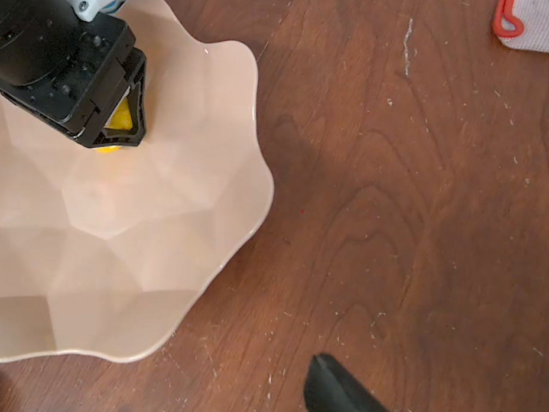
> depth of the point at column 223, row 90
Roughly is fine.
0.27 m.
> How far off is the point at column 166, row 152 from whoever took this picture? Roughly is fine.
0.29 m.
> Which has the larger depth value, the point at column 49, row 198 or the fruit bowl at column 94, row 295?
The point at column 49, row 198.
> Any idea how far the point at column 166, row 152 is from the fruit bowl at column 94, row 295? Roughly is fine.
0.11 m.
> Tell me how far it is between the point at column 361, row 30 and the point at column 49, row 198. Roughly is fine.
0.29 m.
> Estimate the real-world distance between the point at column 261, row 33 and the point at column 6, row 357. Roughly is fine.
0.30 m.
